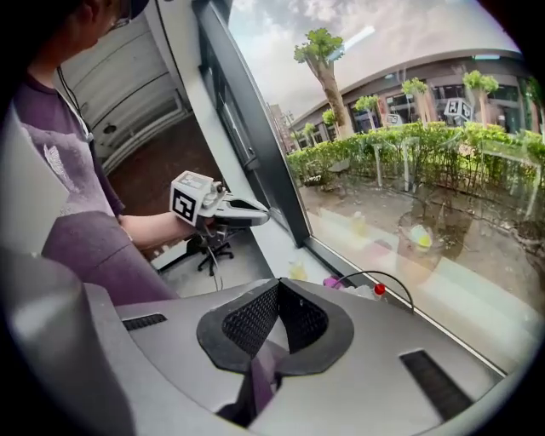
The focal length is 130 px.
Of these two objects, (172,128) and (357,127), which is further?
(172,128)

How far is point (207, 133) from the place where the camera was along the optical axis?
1259 millimetres

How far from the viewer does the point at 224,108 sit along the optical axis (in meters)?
1.130

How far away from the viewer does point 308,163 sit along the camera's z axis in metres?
0.605

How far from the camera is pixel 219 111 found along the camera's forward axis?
120.3 centimetres

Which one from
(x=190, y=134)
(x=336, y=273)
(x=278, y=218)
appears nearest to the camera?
(x=336, y=273)

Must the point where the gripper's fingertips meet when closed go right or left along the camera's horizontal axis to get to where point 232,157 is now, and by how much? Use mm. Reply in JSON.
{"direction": "left", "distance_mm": 490}

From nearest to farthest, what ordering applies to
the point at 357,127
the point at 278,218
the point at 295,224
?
1. the point at 357,127
2. the point at 295,224
3. the point at 278,218

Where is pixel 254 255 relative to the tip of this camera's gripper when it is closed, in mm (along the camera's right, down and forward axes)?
(-252, 467, 1564)

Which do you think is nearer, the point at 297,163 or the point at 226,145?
the point at 297,163

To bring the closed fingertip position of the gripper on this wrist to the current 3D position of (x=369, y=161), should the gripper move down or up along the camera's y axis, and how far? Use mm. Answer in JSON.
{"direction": "up", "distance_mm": 239}

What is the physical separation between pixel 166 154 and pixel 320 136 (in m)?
2.889

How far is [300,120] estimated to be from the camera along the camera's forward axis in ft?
1.625

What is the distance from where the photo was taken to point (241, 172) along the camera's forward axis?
149.9 centimetres

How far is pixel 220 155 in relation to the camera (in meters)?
1.373

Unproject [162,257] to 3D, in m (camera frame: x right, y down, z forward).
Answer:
(-2.510, 0.933, 2.288)

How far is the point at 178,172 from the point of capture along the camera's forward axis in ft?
6.991

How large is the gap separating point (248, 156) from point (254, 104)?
30.28 inches

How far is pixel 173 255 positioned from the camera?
2.379 m

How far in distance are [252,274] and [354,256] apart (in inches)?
44.05

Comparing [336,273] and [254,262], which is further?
[254,262]

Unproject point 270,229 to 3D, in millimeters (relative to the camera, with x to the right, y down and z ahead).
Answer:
(-31, 133, 1285)

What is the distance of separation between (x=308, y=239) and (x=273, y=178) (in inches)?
18.67

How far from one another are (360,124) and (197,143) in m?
2.778

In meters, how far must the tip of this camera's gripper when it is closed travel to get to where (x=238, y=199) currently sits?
0.212

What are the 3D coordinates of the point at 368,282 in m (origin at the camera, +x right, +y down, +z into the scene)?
(0.405, 0.282, 0.439)

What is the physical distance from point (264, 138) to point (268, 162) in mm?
130
